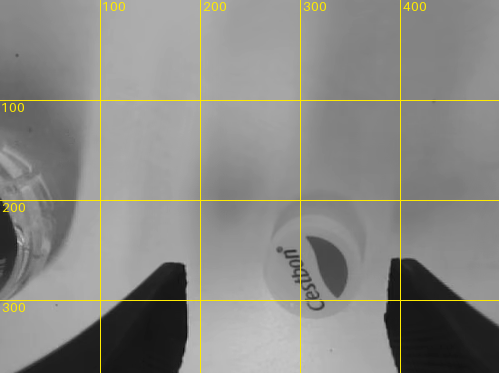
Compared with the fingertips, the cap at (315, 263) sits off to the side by 1 centimetre to the right.
